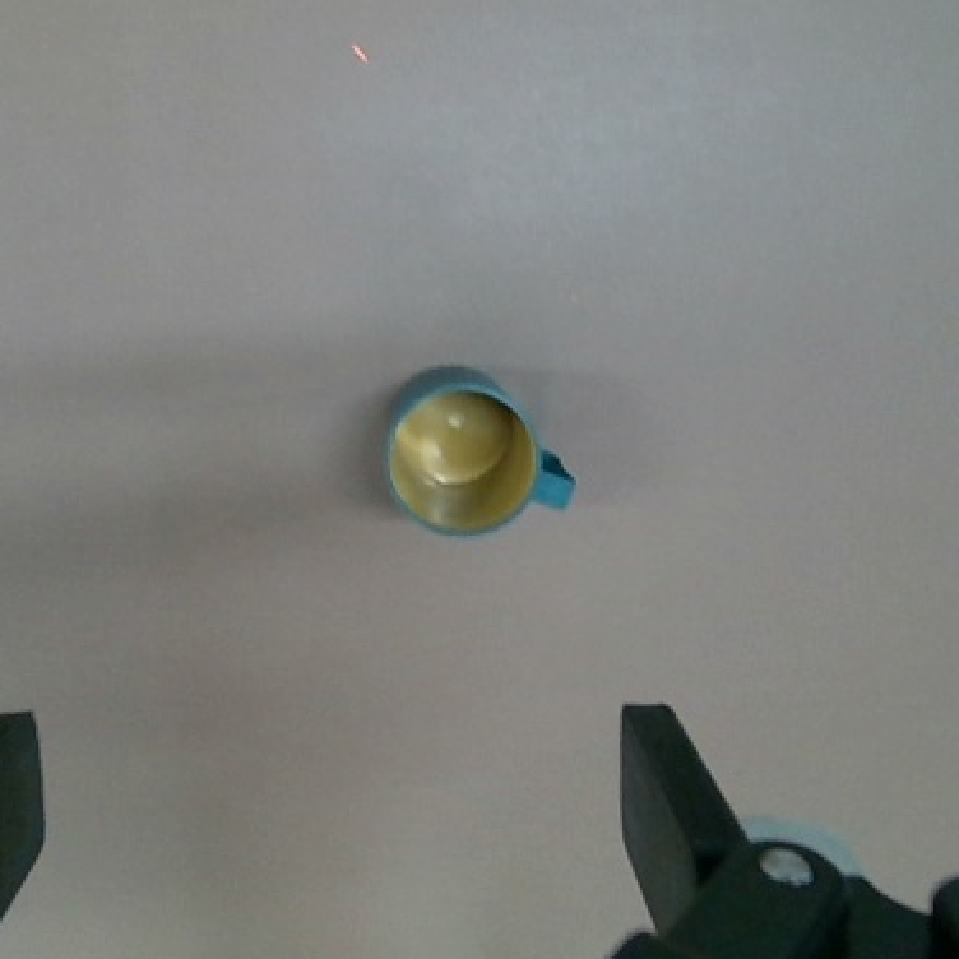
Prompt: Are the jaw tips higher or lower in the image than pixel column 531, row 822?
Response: higher

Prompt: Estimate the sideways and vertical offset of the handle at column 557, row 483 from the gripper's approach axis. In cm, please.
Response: right: 10.6 cm; down: 5.3 cm

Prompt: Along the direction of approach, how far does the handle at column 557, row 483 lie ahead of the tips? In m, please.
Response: roughly 0.395 m

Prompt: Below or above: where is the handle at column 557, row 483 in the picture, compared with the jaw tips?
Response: above

